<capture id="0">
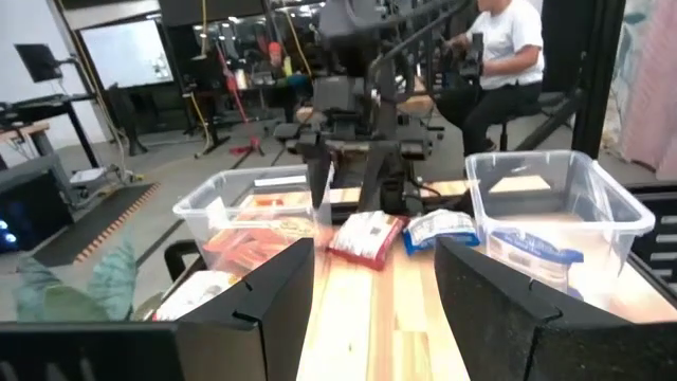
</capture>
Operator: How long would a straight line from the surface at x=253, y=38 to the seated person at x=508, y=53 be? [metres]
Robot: 3.35 metres.
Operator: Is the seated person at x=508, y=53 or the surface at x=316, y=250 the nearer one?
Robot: The surface at x=316, y=250.
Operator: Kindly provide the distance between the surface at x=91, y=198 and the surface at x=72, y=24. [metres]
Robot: 2.98 metres.
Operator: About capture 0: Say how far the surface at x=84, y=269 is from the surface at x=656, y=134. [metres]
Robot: 4.07 metres.
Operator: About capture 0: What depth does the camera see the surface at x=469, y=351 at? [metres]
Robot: 0.08 metres.
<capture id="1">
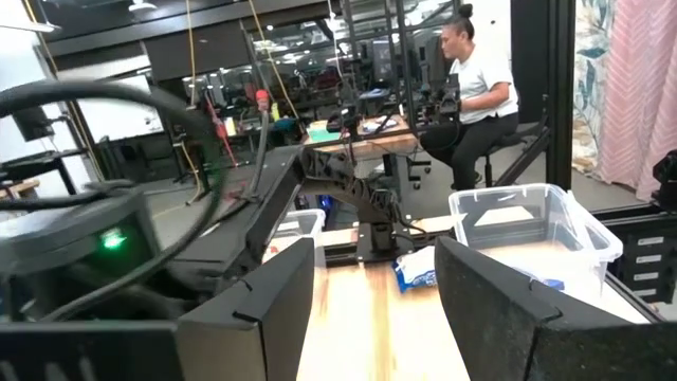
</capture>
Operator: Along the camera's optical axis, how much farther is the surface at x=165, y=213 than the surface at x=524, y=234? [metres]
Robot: 3.45 metres.
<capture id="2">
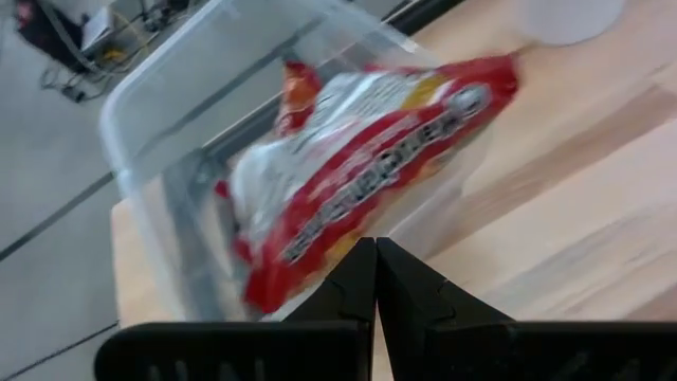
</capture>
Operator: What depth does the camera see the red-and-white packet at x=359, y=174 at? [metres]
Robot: 0.17 metres.
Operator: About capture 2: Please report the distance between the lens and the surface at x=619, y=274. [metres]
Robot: 0.27 metres.
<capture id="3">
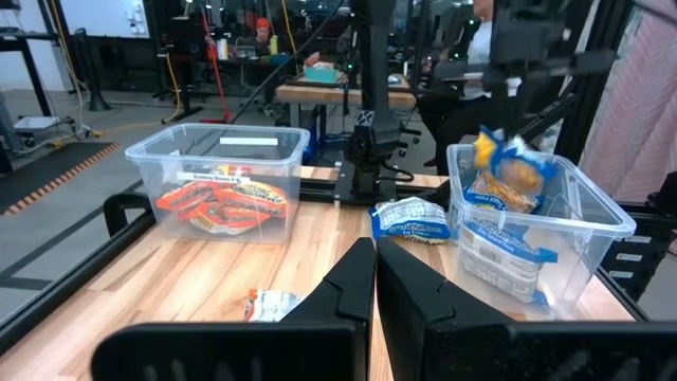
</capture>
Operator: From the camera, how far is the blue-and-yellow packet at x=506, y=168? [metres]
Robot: 0.46 metres.
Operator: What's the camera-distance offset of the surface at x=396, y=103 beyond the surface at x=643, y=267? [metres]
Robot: 1.24 metres.
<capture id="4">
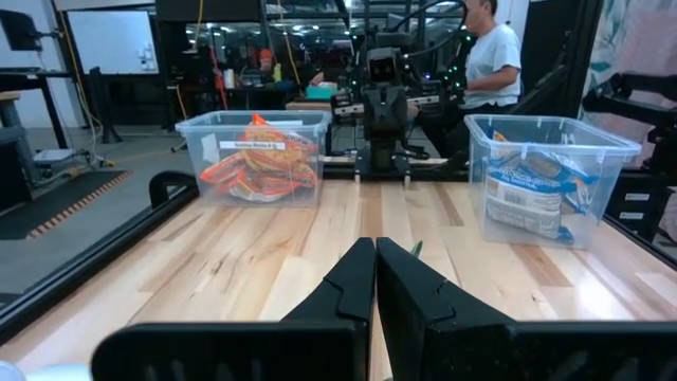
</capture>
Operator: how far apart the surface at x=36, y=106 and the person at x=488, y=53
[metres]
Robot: 5.12 metres.
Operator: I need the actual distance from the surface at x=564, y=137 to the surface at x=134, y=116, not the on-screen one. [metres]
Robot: 5.84 metres.
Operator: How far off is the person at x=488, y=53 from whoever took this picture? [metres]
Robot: 2.01 metres.
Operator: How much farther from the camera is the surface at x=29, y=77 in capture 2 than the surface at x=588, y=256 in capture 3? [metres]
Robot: 1.70 metres.
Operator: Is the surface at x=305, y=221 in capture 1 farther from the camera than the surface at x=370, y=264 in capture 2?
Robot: Yes.
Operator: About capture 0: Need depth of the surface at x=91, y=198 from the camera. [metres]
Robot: 3.53 metres.
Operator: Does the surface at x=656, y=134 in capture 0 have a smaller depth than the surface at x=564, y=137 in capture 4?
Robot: No.
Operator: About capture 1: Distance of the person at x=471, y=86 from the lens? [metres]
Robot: 2.06 metres.
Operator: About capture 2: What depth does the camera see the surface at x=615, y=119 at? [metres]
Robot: 0.31 metres.
